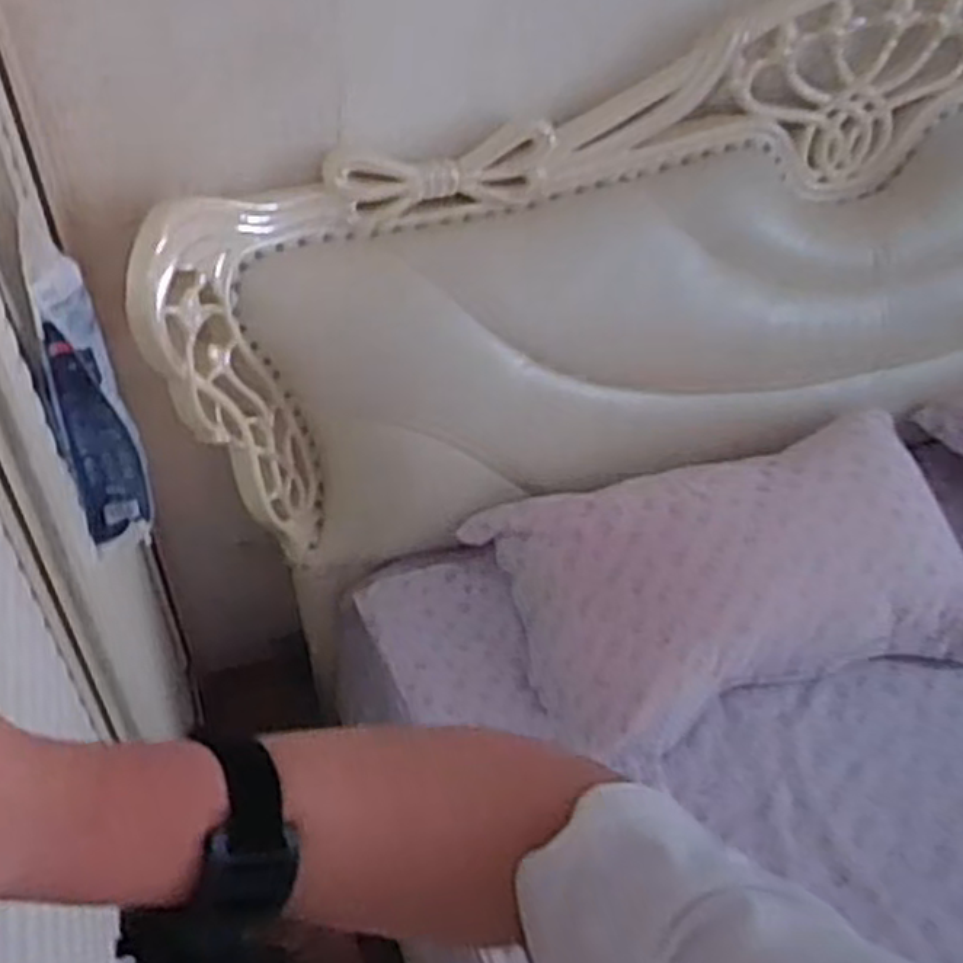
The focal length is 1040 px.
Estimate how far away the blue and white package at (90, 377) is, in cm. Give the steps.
Edge pixels: (23, 204), (139, 538)
Physical size: about 38.2 cm
Size in pixels = sqrt((139 - 23)^2 + (538 - 204)^2) = 354 px
Depth = focal length * physical size / size in pixels = 1040 * 38.2 / 354 = 112.2 cm
